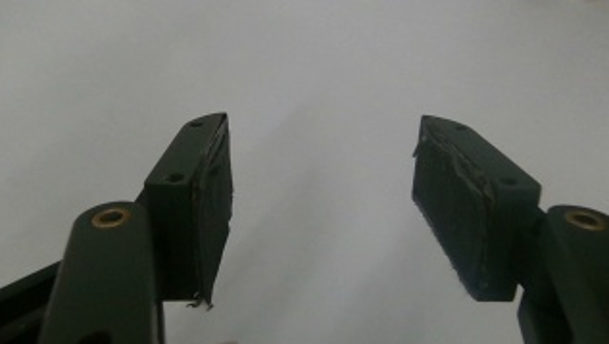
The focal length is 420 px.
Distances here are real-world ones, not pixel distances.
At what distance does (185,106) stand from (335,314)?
0.321ft

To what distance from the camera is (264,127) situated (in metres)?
0.168

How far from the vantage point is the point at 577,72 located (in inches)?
8.05

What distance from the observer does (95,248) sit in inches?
2.60

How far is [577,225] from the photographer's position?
70 mm

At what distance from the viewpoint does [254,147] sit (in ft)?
0.541

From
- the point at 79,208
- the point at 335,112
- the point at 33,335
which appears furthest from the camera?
the point at 335,112

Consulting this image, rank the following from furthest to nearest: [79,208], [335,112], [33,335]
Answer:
[335,112]
[79,208]
[33,335]

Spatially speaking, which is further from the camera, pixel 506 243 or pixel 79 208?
pixel 79 208

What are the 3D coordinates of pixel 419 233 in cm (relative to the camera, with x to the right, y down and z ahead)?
(4.4, 2.4, 16.3)

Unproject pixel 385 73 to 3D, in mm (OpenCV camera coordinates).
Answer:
(36, -44, 186)

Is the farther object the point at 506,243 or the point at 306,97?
the point at 306,97

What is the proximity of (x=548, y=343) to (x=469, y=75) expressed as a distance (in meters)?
0.151

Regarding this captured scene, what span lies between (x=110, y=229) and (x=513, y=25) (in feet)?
0.700

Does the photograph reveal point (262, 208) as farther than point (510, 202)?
Yes

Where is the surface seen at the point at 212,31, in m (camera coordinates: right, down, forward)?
(-0.041, -0.062, 0.181)

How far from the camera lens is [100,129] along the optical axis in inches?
6.20

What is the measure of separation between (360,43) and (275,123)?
0.059 m

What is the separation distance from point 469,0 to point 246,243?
166mm

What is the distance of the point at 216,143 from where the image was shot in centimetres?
9.2

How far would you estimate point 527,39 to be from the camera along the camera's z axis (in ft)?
0.678

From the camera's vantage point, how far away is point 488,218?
0.076 m

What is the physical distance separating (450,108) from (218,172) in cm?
12.9
